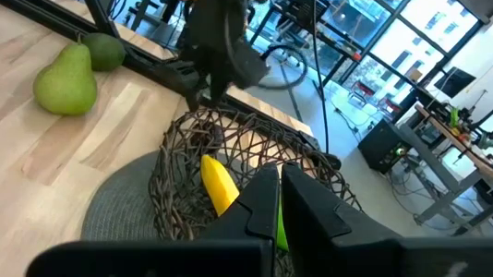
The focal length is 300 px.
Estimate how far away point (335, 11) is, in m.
4.427
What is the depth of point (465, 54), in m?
4.487
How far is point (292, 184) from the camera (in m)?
0.087
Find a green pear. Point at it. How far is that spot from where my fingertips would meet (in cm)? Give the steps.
Where the fingertips would meet: at (286, 177), depth ≈ 10.9 cm
Green pear: at (65, 84), depth ≈ 37.9 cm
Forward = object depth − fingertip depth = 37.9 − 10.9 = 27.0 cm
Right of the fingertips ≈ -25.6 cm
Down from the fingertips ≈ -7.2 cm
Straight-line distance = √(forward² + right² + down²) = √(27.0² + (-25.6)² + (-7.2)²) = 37.9 cm
